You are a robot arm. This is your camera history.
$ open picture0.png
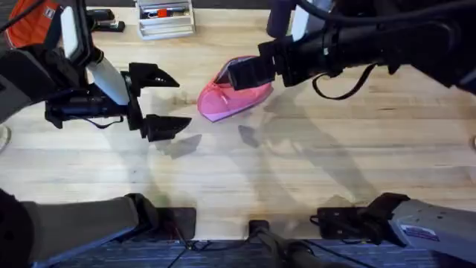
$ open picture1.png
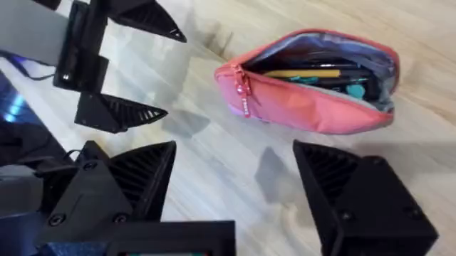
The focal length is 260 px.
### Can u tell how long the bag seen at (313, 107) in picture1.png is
21.5 cm

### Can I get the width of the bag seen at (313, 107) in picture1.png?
11.8 cm

